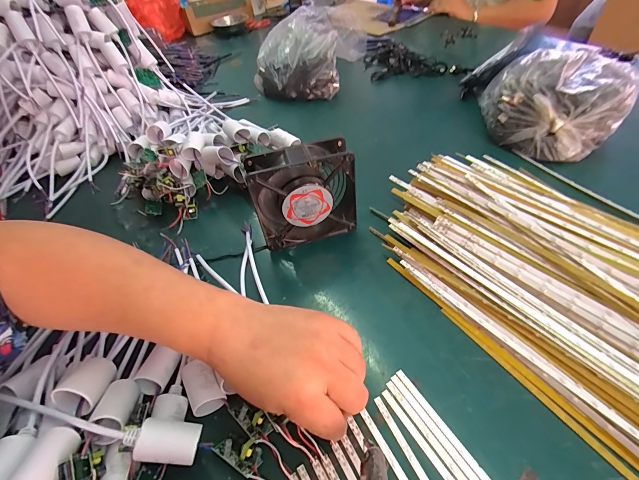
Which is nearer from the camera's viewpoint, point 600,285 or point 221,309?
point 221,309

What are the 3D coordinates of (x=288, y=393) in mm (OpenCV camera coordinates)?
(-21, 103, 216)

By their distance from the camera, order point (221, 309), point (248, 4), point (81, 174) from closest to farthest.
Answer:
point (221, 309), point (81, 174), point (248, 4)

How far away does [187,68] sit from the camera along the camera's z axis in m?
0.902

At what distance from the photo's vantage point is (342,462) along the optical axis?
25.5cm

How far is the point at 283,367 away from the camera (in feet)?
0.725

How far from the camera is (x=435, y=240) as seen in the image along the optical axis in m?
0.371

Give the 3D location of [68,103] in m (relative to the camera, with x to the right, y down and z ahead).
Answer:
(-0.462, -0.251, 0.608)

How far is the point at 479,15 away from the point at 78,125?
1135 millimetres

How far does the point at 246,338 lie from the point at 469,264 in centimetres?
24.6

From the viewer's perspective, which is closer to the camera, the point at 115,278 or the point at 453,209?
the point at 115,278

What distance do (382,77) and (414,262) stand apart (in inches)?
22.21

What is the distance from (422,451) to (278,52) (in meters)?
0.760

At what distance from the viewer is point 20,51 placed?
56.4 cm

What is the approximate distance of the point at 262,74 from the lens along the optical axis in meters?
0.740

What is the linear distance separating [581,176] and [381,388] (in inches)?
17.14

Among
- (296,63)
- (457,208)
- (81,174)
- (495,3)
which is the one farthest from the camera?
(495,3)

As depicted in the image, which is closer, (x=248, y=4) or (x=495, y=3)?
(x=495, y=3)

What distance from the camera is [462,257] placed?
352 millimetres

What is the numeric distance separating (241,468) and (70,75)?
0.696 m

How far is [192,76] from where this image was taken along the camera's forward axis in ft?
2.815

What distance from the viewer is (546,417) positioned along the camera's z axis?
26.3 cm

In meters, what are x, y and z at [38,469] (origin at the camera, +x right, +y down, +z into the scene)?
(-0.184, 0.150, 0.213)
